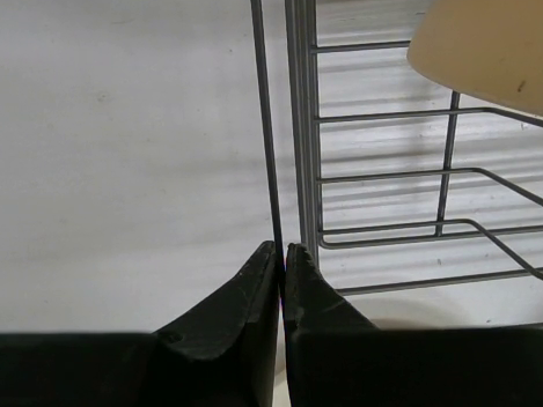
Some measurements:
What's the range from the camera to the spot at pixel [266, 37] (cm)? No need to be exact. Close to 20 cm.
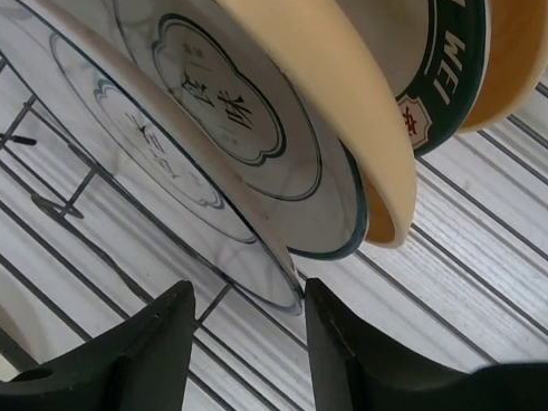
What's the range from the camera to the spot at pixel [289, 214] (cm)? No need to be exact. Close to 22 cm.
